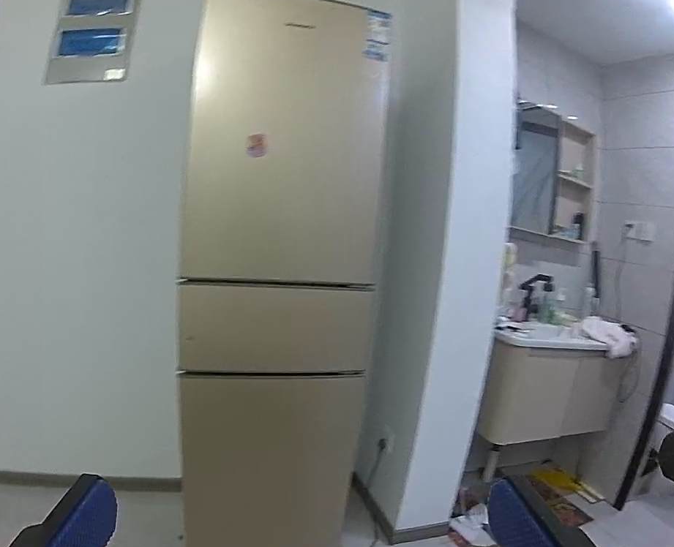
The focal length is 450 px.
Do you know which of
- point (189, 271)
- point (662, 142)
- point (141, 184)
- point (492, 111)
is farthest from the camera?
point (662, 142)

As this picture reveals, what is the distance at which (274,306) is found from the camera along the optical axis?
1.169m

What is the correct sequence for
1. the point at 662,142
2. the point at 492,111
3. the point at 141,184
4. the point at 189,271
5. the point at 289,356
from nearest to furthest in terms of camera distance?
1. the point at 189,271
2. the point at 289,356
3. the point at 492,111
4. the point at 141,184
5. the point at 662,142

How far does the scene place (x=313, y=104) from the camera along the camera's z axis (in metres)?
1.142

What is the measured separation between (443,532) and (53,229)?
1.914 metres

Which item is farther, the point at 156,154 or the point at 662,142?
the point at 662,142

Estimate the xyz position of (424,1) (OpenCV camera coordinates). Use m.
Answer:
(0.356, -1.090, 1.530)

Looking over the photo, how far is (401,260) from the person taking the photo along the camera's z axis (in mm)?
1669

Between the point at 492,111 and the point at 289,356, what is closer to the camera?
the point at 289,356

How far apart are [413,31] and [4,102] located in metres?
1.611

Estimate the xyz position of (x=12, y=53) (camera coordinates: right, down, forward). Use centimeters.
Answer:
(-121.8, -93.6, 126.9)

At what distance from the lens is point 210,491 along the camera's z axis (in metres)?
1.168

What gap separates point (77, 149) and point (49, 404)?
1005 millimetres

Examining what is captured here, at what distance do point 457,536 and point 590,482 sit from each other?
0.964 meters

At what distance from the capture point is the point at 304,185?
45.72 inches

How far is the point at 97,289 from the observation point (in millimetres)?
1499

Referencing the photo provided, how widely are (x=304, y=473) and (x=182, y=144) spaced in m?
1.209

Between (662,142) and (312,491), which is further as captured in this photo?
(662,142)

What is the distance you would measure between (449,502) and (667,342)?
1.260m

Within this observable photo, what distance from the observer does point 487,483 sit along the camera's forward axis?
198.4 centimetres

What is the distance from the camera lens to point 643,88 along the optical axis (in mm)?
1815

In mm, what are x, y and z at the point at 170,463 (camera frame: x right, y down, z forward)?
(-690, 775, 1648)

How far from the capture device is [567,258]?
2.075 metres
